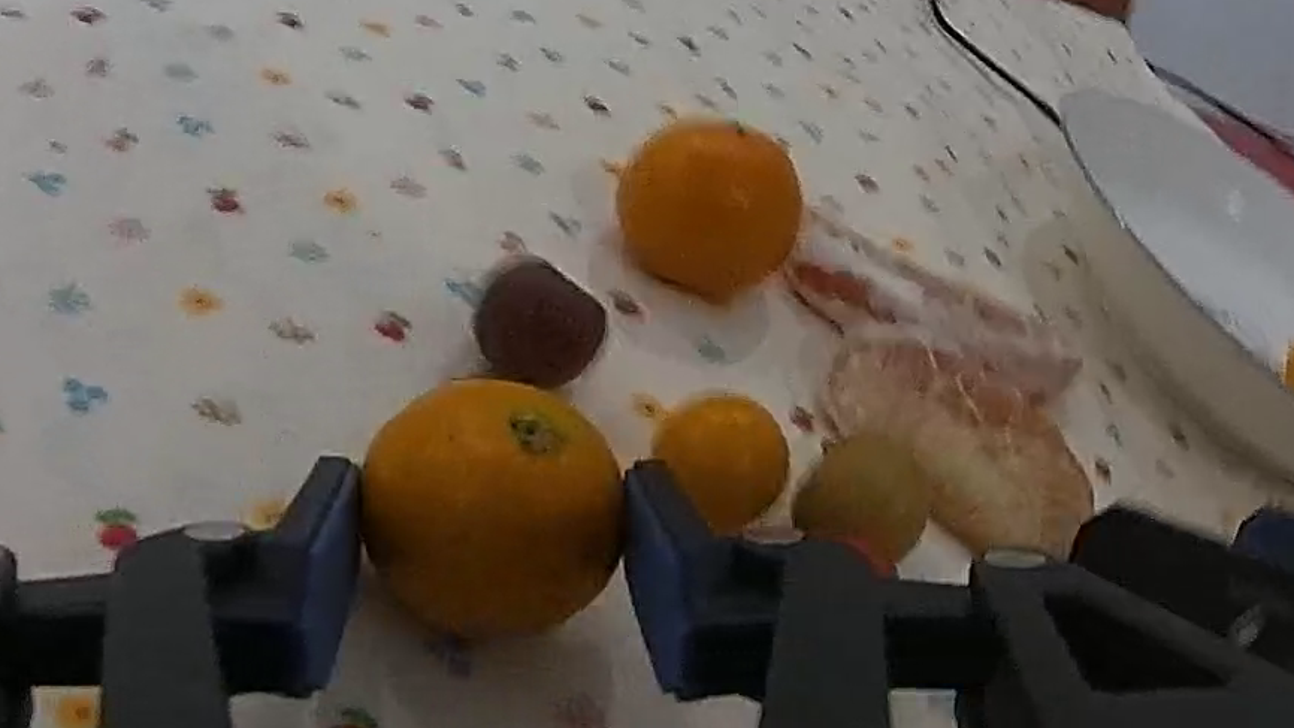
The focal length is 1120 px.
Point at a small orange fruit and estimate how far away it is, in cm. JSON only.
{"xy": [720, 455], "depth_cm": 18.8}
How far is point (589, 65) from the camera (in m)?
0.34
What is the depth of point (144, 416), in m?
0.18
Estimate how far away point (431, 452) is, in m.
0.14
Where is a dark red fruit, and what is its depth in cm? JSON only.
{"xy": [541, 325], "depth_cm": 20.5}
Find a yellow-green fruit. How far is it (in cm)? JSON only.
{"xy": [862, 497], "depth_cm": 18.6}
